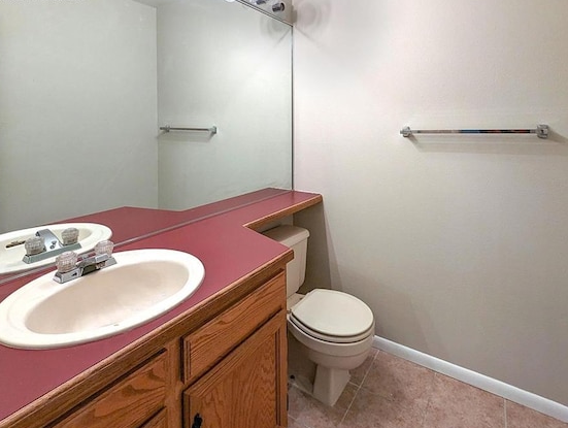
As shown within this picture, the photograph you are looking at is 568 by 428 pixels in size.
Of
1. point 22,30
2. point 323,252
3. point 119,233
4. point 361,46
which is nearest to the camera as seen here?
point 22,30

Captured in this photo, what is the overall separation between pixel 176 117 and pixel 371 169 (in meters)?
1.03

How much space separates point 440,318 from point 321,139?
118 cm

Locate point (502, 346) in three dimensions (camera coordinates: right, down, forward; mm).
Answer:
(1038, 626, 1589)

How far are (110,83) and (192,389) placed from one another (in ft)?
3.45

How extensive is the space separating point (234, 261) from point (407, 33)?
141 cm

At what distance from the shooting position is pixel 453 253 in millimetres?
1663

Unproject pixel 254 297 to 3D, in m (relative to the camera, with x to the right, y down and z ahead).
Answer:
(-0.09, 0.25, 1.02)

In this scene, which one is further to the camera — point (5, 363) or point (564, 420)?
point (564, 420)

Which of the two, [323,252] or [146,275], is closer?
[146,275]

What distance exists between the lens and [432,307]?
1.77 m

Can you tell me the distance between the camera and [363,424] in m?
1.47

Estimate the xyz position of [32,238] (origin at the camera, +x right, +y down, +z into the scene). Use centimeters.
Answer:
(-75, 7, 101)

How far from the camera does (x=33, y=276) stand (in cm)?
94

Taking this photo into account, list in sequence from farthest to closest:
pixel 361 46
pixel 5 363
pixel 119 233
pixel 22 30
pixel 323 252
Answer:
pixel 323 252, pixel 361 46, pixel 119 233, pixel 22 30, pixel 5 363

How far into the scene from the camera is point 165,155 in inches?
57.4

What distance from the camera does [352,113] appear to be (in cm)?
186

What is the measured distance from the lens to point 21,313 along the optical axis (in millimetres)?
755

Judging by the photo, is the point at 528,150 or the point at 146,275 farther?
the point at 528,150

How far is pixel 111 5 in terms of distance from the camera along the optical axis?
118cm

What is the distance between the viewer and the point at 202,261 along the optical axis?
106cm

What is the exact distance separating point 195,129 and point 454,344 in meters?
1.70
